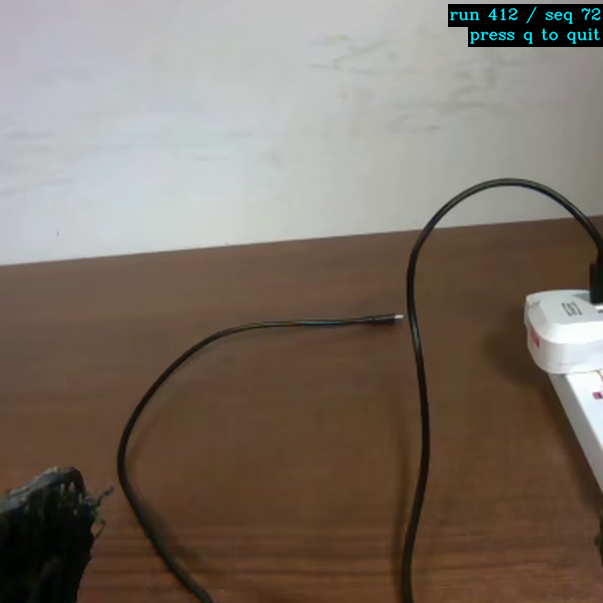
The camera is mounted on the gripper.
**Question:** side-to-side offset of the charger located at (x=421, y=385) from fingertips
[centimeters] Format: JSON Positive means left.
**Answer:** {"left_cm": -4.6}

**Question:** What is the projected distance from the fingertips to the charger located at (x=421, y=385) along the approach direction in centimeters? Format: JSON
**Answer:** {"answer_cm": 25.3}

